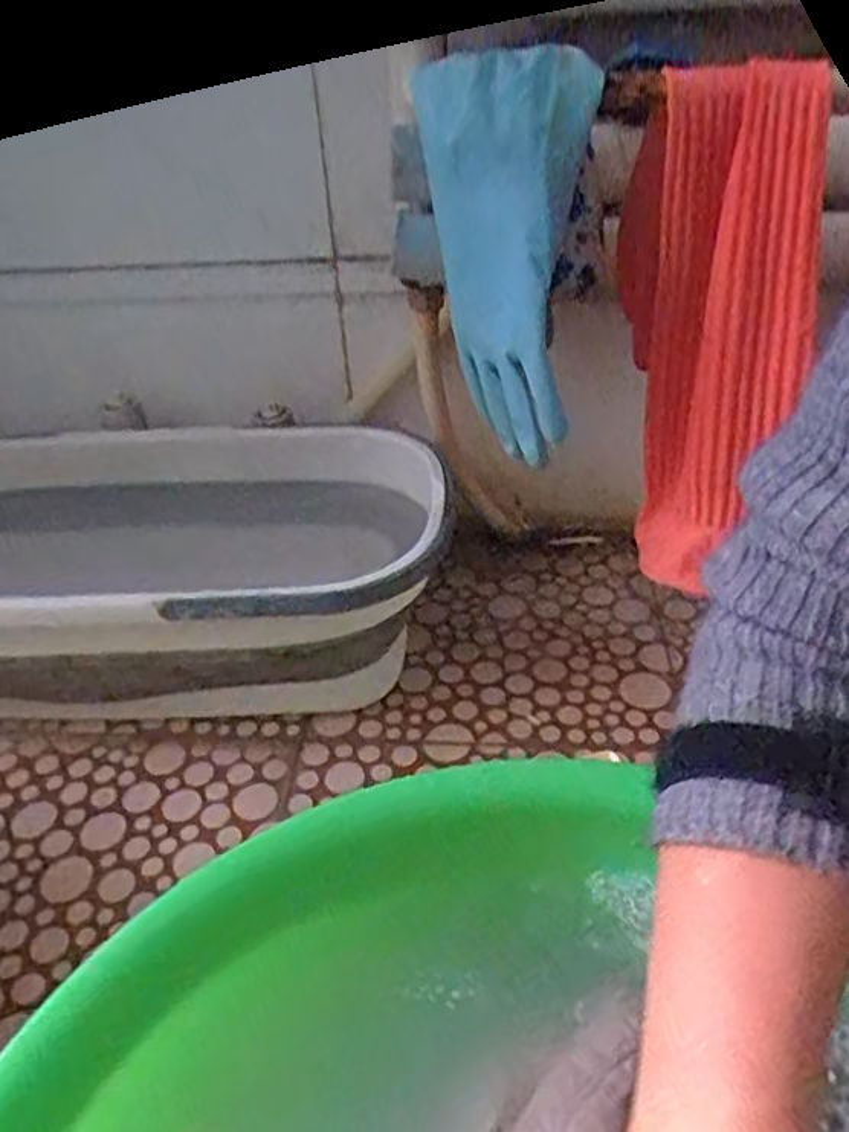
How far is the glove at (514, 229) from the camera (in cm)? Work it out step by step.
Endpoints: (528, 47), (528, 466)
Real size ≈ 25.6 cm
Apparent size = 466 - 47 = 419 px
Focal length ≈ 870 px
Distance = focal length × real size / apparent size = 870 × 25.6 / 419 = 53.2 cm
